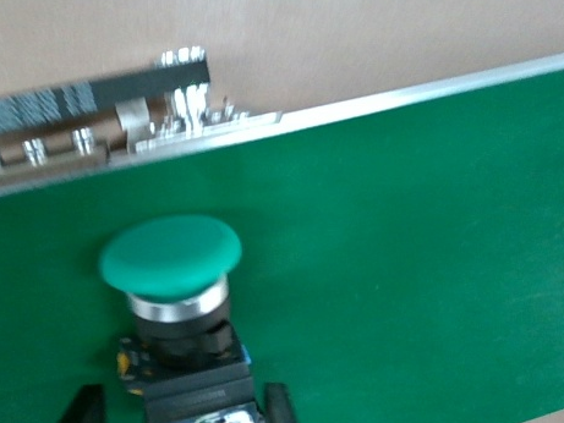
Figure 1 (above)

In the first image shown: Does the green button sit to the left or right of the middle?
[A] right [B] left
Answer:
[B]
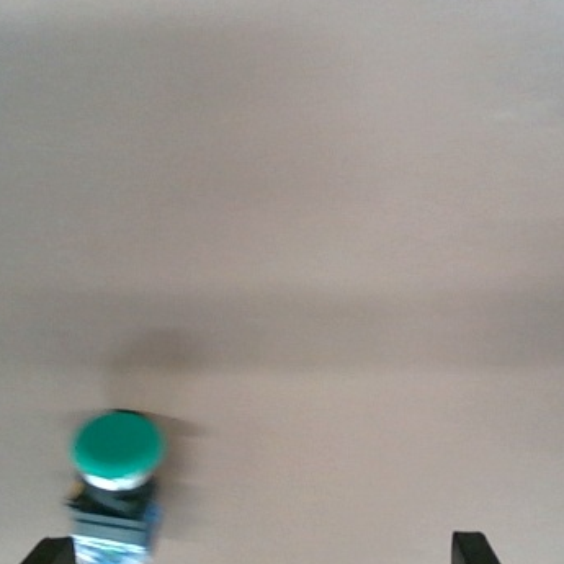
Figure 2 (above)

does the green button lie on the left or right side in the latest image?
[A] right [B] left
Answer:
[B]
